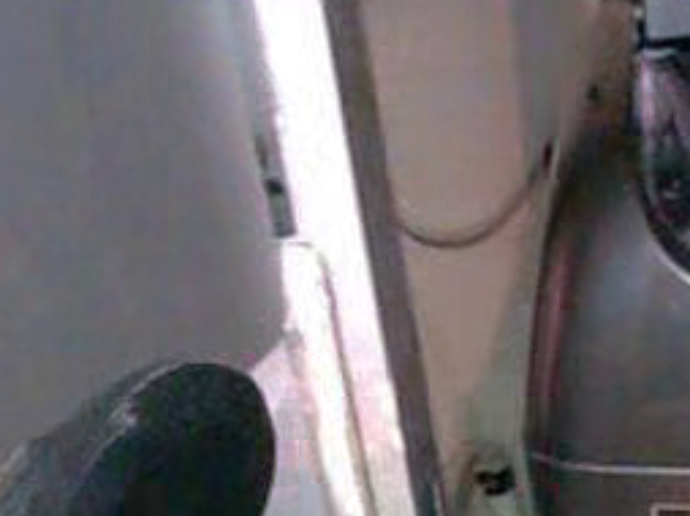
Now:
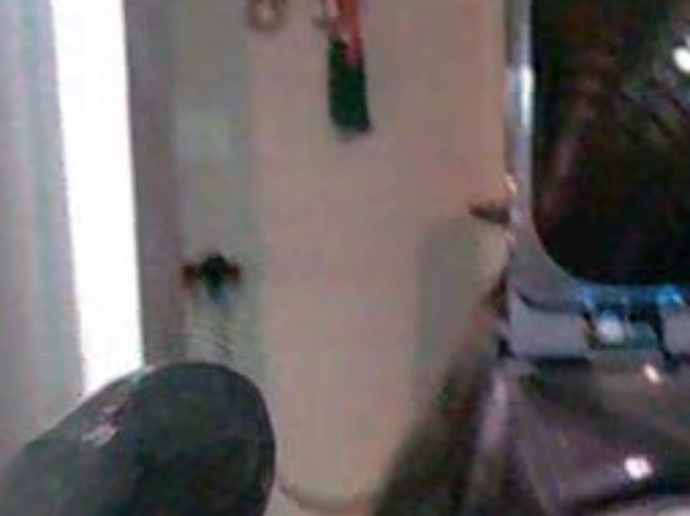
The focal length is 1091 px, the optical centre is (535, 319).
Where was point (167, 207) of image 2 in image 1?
out of view
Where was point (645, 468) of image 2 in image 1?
out of view
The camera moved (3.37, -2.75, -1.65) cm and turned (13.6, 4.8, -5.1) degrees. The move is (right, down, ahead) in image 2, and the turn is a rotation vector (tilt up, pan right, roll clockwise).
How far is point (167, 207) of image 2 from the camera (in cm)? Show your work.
Match in image 1: out of view, so can't triangulate
Estimated depth ~ 31.1 cm
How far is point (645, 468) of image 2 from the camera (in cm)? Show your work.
Match in image 1: out of view, so can't triangulate
Estimated depth ~ 66.8 cm
